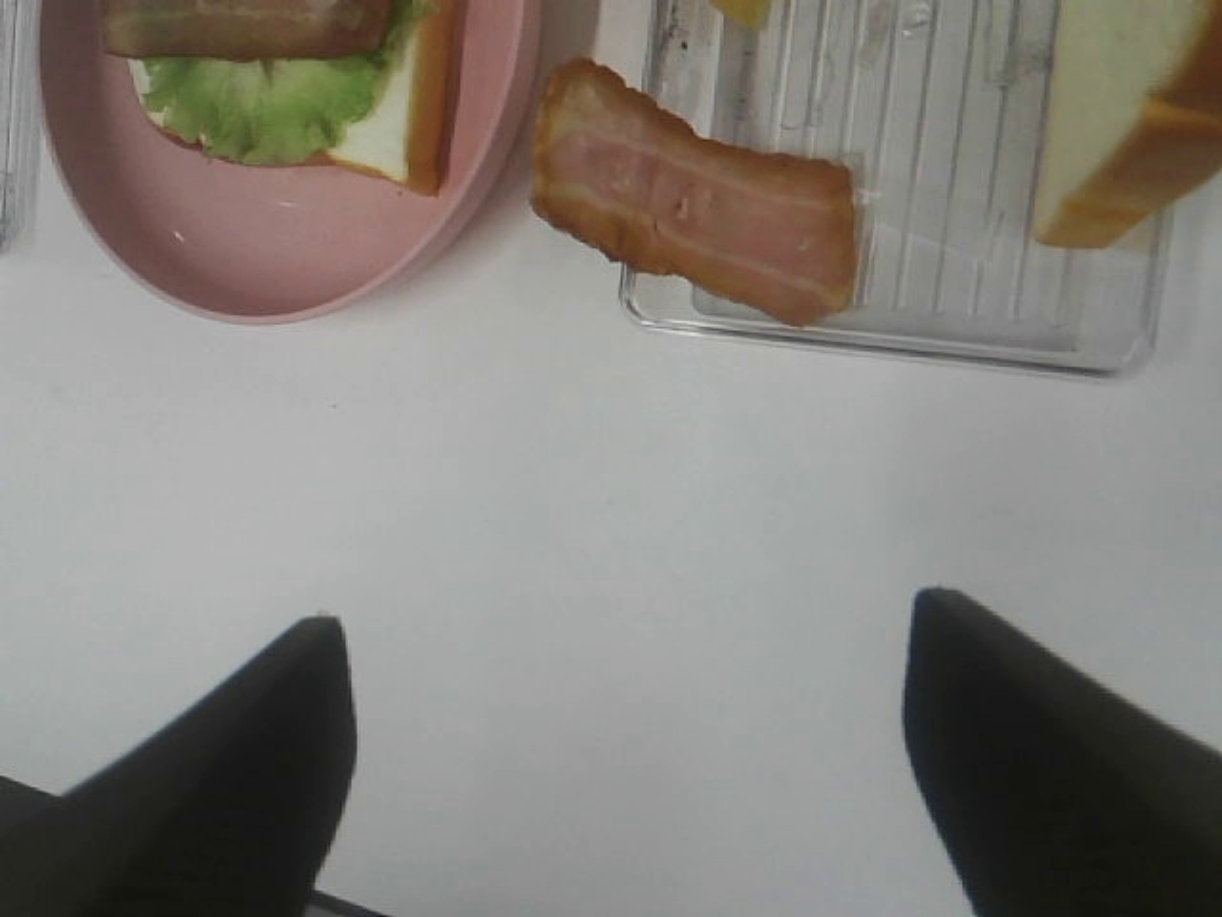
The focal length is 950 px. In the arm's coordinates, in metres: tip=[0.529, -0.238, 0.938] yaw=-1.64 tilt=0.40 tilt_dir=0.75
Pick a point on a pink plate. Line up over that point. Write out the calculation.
Pink plate: at (239, 243)
Where the gripper would land: (795, 491)
Offset right in the picture ≈ -0.213 m
Offset up in the picture ≈ 0.083 m
Picture right, in the arm's axes = (cos(yaw), sin(yaw)) = (cos(-1.64), sin(-1.64)) = (-0.069, -0.998)
Picture up, in the arm's axes = (-sin(yaw), cos(yaw)) = (0.998, -0.069)
Move = offset right · picture right + offset up · picture up = -0.213 · (-0.069, -0.998) + 0.083 · (0.998, -0.069) = (0.098, 0.207) m
Goal = tip + move = (0.529, -0.238) + (0.098, 0.207) = (0.627, -0.031) m
Distance to move = √(0.098² + 0.207²) = 0.229 m
Already lined up (within 0.02 m)? 0.229 ≥ 0.02, so no
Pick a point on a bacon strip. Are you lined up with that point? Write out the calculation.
Bacon strip: at (757, 228)
Where the gripper would land: (795, 491)
Offset right in the picture ≈ -0.013 m
Offset up in the picture ≈ 0.082 m
Picture right, in the arm's axes = (cos(yaw), sin(yaw)) = (cos(-1.64), sin(-1.64)) = (-0.069, -0.998)
Picture up, in the arm's axes = (-sin(yaw), cos(yaw)) = (0.998, -0.069)
Move = offset right · picture right + offset up · picture up = -0.013 · (-0.069, -0.998) + 0.082 · (0.998, -0.069) = (0.083, 0.007) m
Goal = tip + move = (0.529, -0.238) + (0.083, 0.007) = (0.612, -0.231) m
Distance to move = √(0.083² + 0.007²) = 0.083 m
Lined up (within 0.02 m)? 0.083 ≥ 0.02, so no
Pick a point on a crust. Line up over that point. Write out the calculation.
Crust: at (1169, 157)
Where the gripper would land: (795, 491)
Offset right in the picture ≈ 0.078 m
Offset up in the picture ≈ 0.086 m
Picture right, in the arm's axes = (cos(yaw), sin(yaw)) = (cos(-1.64), sin(-1.64)) = (-0.069, -0.998)
Picture up, in the arm's axes = (-sin(yaw), cos(yaw)) = (0.998, -0.069)
Move = offset right · picture right + offset up · picture up = 0.078 · (-0.069, -0.998) + 0.086 · (0.998, -0.069) = (0.080, -0.084) m
Goal = tip + move = (0.529, -0.238) + (0.080, -0.084) = (0.609, -0.322) m
Distance to move = √(0.080² + (-0.084)²) = 0.116 m
Already lined up (within 0.02 m)? 0.116 ≥ 0.02, so no
